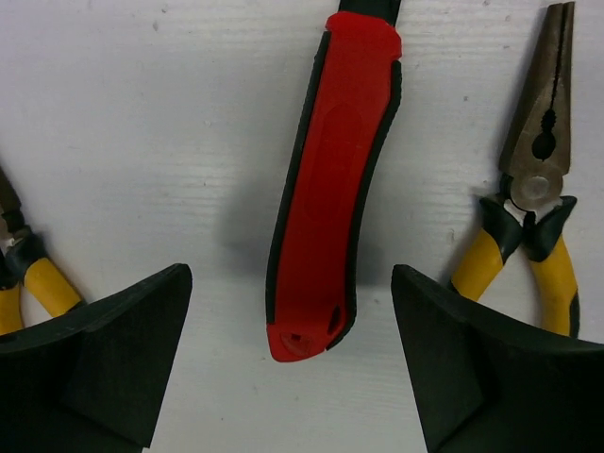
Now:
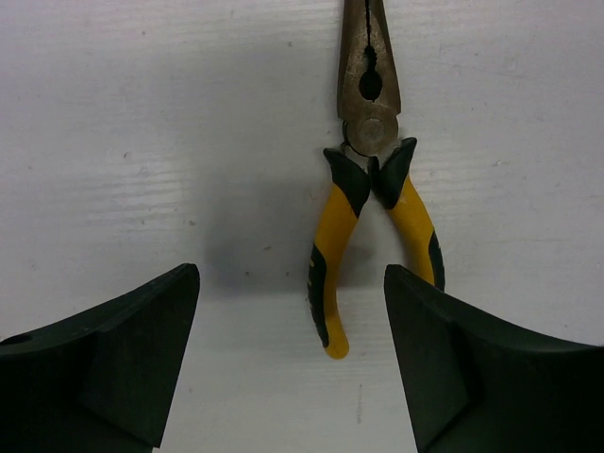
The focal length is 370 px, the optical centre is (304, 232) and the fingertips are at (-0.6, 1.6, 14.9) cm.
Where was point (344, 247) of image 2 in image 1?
[484, 291]
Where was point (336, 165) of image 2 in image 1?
[490, 214]
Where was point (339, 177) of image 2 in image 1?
[491, 226]
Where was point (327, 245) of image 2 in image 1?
[465, 286]
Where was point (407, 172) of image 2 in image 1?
[561, 230]
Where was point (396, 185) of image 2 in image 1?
[548, 241]
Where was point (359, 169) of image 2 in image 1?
[514, 221]
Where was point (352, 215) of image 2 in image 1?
[499, 263]
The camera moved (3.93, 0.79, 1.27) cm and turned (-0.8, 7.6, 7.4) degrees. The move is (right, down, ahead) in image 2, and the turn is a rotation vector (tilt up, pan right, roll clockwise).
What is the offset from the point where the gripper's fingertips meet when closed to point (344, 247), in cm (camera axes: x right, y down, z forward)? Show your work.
In image 1: (484, 291)
Lens distortion: small
With the camera's turn undone = (484, 291) rotated by (0.8, -7.6, -7.4) degrees = (432, 263)
Parallax in x = 432 − 344 = 88 px
Pixels from centre = 432 − 304 = 128 px
Depth = (focal length × move right − pixels from centre × move ahead) / parallax = (370 × 3.93 − 128 × 1.27) / 88 = (1454.1 − 162.56) / 88 = 1291.54 / 88 = 14.7 cm
Right of the camera = (x − centre x) × depth / focal length = (344 − 304) × 14.7 / 370 = 1.6 cm
Down from the camera = (y − centre y) × depth / focal length = (247 − 232) × 14.7 / 370 = 0.6 cm
From the fingertips = (right, down, depth) − fingertips = (1.6, 0.6, 14.7) − (-0.6, 1.6, 14.9) = (2.2, -1.0, -0.2) cm
Would closing now pinch that exact spot? maybe
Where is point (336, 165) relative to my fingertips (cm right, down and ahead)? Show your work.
In image 1: (490, 214)
Lens distortion: small
With the camera's turn undone = (490, 214) rotated by (0.8, -7.6, -7.4) degrees = (428, 190)
Parallax in x = 428 − 336 = 92 px
Pixels from centre = 428 − 304 = 124 px
Depth = (focal length × move right − pixels from centre × move ahead) / parallax = (370 × 3.93 − 124 × 1.27) / 92 = (1454.1 − 157.48) / 92 = 1296.62 / 92 = 14.1 cm
Right of the camera = (x − centre x) × depth / focal length = (336 − 304) × 14.1 / 370 = 1.2 cm
Down from the camera = (y − centre y) × depth / focal length = (165 − 232) × 14.1 / 370 = -2.6 cm
From the fingertips = (right, down, depth) − fingertips = (1.2, -2.6, 14.1) − (-0.6, 1.6, 14.9) = (1.8, -4.2, -0.8) cm
Would closing now pinch that exact spot? no
